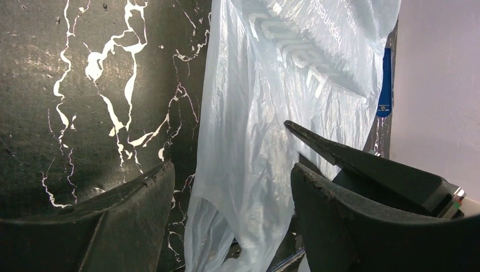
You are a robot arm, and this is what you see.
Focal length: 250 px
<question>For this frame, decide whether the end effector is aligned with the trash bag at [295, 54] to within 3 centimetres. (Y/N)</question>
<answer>N</answer>
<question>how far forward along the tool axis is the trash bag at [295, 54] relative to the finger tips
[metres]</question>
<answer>The trash bag at [295, 54] is 0.159 metres ahead.</answer>
